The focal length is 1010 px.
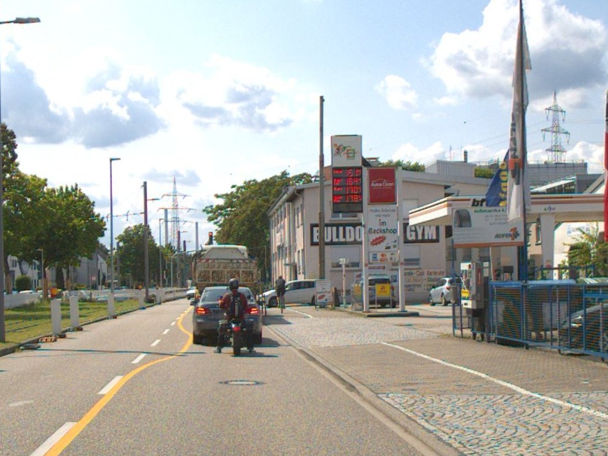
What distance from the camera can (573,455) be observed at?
28.7 feet

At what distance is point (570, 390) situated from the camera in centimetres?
1360

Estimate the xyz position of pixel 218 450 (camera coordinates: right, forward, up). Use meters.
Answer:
(-0.79, 9.19, -1.95)

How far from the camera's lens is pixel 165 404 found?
12.6m

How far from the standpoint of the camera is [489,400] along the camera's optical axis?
12.7m

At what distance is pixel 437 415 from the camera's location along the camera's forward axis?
38.0ft

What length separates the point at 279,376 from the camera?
55.8 feet

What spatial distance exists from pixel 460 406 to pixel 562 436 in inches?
104

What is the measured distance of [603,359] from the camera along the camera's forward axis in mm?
16905

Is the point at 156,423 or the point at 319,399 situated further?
the point at 319,399

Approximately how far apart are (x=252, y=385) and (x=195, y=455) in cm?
658

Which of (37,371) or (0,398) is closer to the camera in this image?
(0,398)

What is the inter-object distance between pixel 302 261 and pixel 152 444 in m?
61.6

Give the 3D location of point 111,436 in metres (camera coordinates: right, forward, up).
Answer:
(-1.93, 9.98, -2.00)

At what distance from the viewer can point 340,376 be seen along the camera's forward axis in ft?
55.6

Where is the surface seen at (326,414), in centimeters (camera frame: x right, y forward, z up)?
(27, 1211, -213)

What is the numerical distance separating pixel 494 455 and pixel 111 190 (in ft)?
171

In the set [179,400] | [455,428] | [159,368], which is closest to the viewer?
[455,428]

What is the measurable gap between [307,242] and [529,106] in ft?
156

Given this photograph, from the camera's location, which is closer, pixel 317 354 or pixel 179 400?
pixel 179 400

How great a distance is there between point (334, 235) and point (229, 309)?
45574 mm

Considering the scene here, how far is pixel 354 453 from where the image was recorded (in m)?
9.13

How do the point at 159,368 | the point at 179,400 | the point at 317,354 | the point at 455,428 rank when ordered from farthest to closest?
1. the point at 317,354
2. the point at 159,368
3. the point at 179,400
4. the point at 455,428
